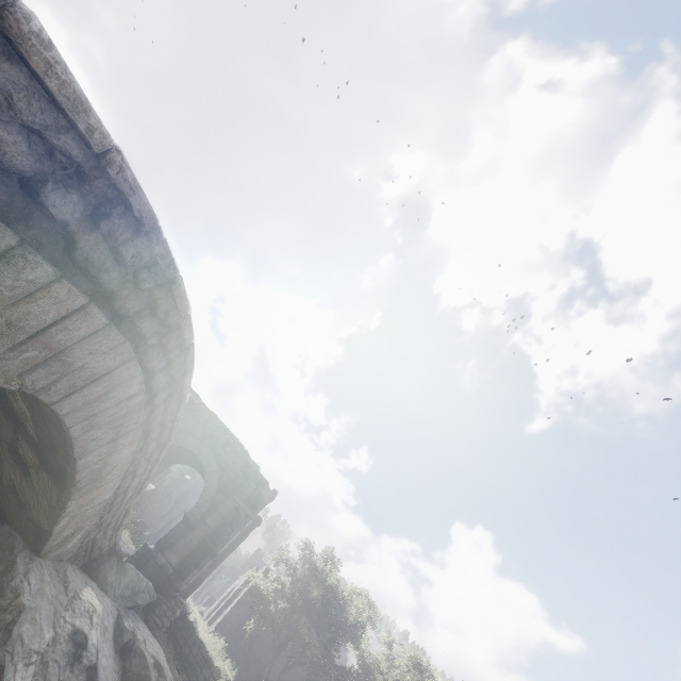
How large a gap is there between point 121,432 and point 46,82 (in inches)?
176

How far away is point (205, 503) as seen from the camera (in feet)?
50.9

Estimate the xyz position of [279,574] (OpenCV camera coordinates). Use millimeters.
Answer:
(-4251, 16227, 23656)

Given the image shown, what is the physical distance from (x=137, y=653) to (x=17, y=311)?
1035cm

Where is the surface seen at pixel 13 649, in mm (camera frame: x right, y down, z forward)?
(-4613, 4358, 4801)

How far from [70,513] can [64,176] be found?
583cm

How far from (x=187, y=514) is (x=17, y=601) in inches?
421

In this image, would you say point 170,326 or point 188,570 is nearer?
point 170,326

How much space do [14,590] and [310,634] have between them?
62.7 feet

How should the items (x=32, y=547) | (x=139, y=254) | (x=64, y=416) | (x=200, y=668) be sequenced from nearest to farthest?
(x=139, y=254) < (x=64, y=416) < (x=32, y=547) < (x=200, y=668)

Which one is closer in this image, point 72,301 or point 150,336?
point 72,301

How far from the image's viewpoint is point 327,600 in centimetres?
2055

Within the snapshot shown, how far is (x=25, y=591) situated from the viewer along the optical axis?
207 inches

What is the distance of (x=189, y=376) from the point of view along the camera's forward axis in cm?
520

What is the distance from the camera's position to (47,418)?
15.6 feet

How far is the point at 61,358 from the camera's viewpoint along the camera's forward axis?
3105 millimetres

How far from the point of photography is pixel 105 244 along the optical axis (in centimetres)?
267

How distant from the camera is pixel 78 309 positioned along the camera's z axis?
288 centimetres

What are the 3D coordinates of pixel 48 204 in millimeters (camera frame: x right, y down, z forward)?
(-1871, -869, 2182)

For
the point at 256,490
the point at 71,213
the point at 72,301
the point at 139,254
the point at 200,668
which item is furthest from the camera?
the point at 256,490

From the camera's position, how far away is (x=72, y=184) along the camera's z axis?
7.22ft

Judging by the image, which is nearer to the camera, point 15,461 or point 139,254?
point 139,254

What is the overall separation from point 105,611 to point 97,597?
1.33 feet
